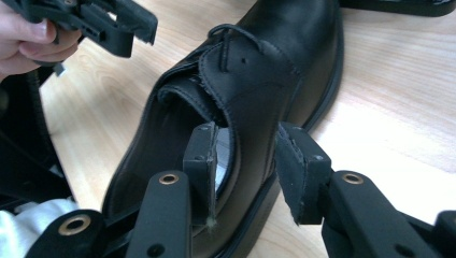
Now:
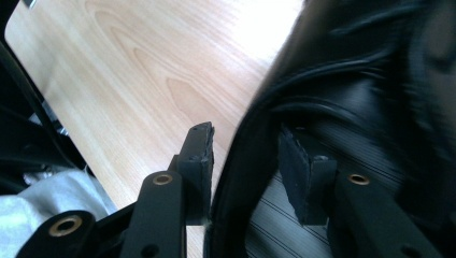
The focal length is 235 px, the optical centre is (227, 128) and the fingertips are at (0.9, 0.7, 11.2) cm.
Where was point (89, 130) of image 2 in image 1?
[78, 159]
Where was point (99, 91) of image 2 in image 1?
[92, 129]
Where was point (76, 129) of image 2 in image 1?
[69, 159]
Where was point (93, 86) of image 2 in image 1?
[88, 126]
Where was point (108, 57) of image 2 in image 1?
[104, 106]
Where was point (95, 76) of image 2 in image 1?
[91, 119]
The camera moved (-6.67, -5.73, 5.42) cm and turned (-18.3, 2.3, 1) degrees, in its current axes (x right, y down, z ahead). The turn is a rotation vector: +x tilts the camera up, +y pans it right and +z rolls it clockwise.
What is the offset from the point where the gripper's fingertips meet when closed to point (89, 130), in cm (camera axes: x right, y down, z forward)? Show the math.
In image 1: (78, 159)
Lens distortion: small
With the camera's turn undone = (78, 159) rotated by (18.3, -2.3, -1) degrees = (63, 86)
Disparity in y = 86 - 130 = -44 px
Pixels from centre = 86 - 128 = -42 px
Depth = (focal length * move down - pixels from centre * move ahead) / disparity = (235 * (-5.73) - (-42) * 5.42) / (-44) = (-1346.55 - (-227.64)) / (-44) = -1118.91 / (-44) = 25.4 cm
Right of the camera = (x - centre x) * depth / focal length = (89 - 227) * 25.4 / 235 = -14.9 cm
Down from the camera = (y - centre y) * depth / focal length = (130 - 128) * 25.4 / 235 = 0.2 cm
From the fingertips = (right, down, depth) - fingertips = (-14.9, 0.2, 25.4) - (0.9, 0.7, 11.2) = (-15.8, -0.5, 14.2) cm
Between the fingers? no
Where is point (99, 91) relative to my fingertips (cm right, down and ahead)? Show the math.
In image 1: (92, 129)
Lens distortion: small
With the camera's turn undone = (92, 129) rotated by (18.3, -2.3, -1) degrees = (71, 53)
Disparity in y = 53 - 91 = -38 px
Pixels from centre = 53 - 128 = -75 px
Depth = (focal length * move down - pixels from centre * move ahead) / disparity = (235 * (-5.73) - (-75) * 5.42) / (-38) = (-1346.55 - (-406.5)) / (-38) = -940.05 / (-38) = 24.7 cm
Right of the camera = (x - centre x) * depth / focal length = (99 - 227) * 24.7 / 235 = -13.5 cm
Down from the camera = (y - centre y) * depth / focal length = (91 - 128) * 24.7 / 235 = -3.9 cm
From the fingertips = (right, down, depth) - fingertips = (-13.5, -3.9, 24.7) - (0.9, 0.7, 11.2) = (-14.4, -4.6, 13.5) cm
Between the fingers? no
